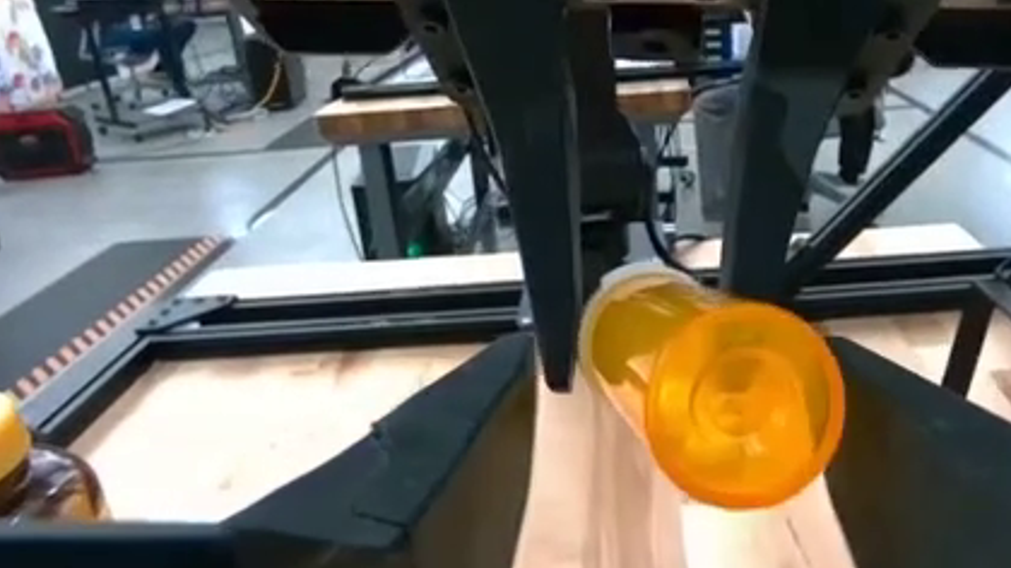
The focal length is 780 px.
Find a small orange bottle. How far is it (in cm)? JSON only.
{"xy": [716, 371], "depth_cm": 9.4}
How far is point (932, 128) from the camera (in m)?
0.571
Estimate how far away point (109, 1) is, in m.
5.035
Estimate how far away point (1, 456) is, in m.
0.225
